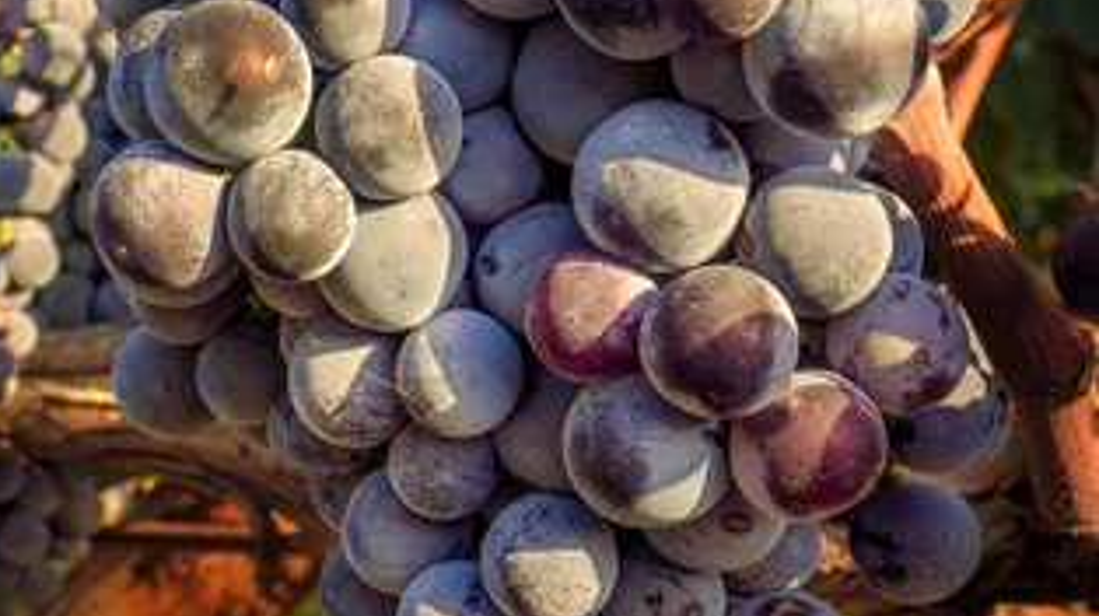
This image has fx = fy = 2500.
[INFO] the purple grape @ (810, 449) depth from viewpoint: 272 millimetres
[INFO] point (222, 96) → the grape bunch @ (554, 232) length: 42 millimetres
[INFO] sensor-to-point (386, 327) distance: 286 millimetres
